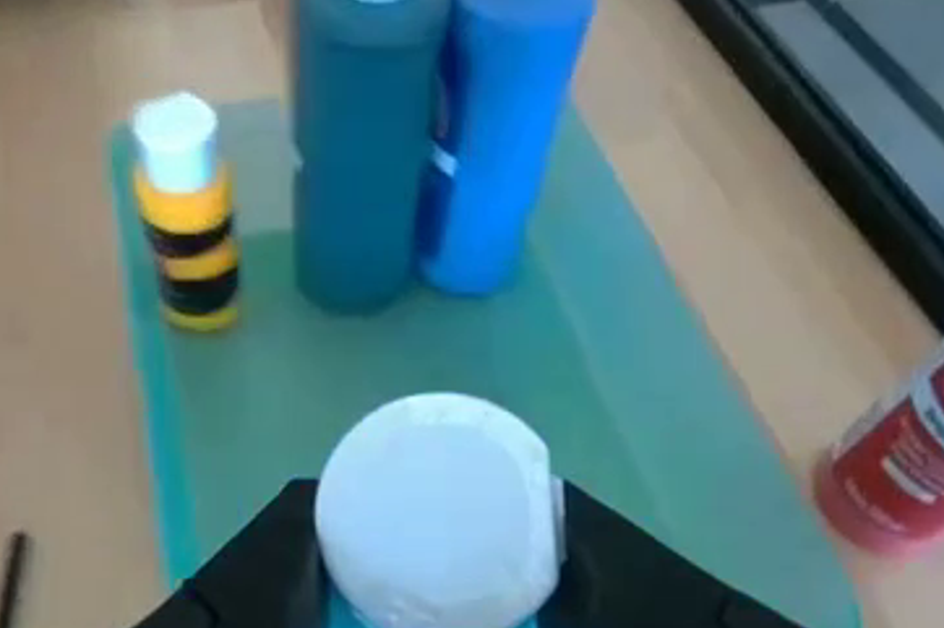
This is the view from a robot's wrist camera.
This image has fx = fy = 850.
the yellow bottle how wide 3.1 cm
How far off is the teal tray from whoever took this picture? 35.7 cm
